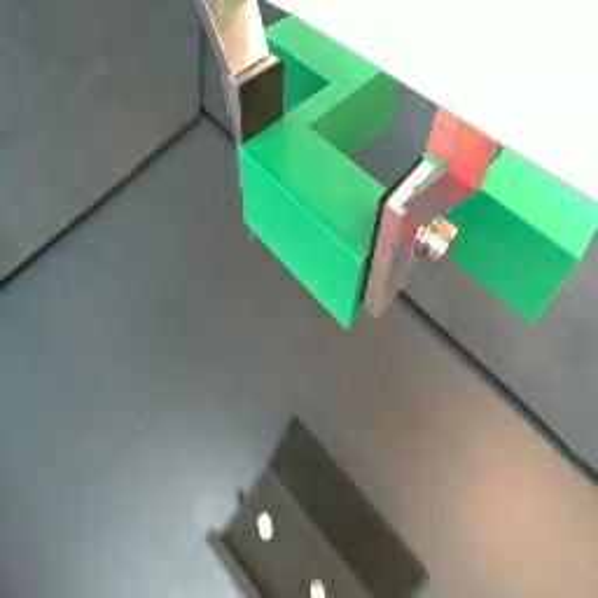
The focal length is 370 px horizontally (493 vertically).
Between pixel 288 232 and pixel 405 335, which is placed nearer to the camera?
pixel 288 232

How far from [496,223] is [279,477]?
20.8 cm

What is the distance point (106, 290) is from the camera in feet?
1.142

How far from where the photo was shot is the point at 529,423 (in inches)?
12.38

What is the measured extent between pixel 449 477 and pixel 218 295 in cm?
23.4

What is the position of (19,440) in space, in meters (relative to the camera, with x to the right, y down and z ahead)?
(-0.220, 0.084, 0.293)

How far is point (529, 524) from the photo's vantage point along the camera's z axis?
284 mm

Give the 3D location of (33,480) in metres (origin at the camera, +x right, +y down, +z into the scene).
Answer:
(-0.201, 0.104, 0.281)

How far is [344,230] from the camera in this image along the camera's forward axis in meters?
0.130

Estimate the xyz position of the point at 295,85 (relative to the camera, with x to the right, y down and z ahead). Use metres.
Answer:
(0.002, -0.087, 0.195)

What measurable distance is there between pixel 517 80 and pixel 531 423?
32.4 centimetres

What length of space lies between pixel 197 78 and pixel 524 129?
435mm

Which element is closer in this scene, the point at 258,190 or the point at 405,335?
the point at 258,190

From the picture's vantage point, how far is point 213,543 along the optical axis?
0.746 feet

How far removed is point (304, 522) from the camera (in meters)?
0.272

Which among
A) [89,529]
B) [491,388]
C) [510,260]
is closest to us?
[510,260]

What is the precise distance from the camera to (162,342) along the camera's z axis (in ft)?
1.084

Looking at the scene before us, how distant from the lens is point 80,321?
33.5 centimetres

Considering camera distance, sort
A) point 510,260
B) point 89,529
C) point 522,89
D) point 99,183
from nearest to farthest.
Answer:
point 522,89, point 510,260, point 89,529, point 99,183

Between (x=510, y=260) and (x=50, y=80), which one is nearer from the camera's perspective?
(x=510, y=260)

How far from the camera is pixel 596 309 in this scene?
0.286m

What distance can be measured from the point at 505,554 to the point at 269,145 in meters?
0.286

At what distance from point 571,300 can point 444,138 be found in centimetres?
26.9
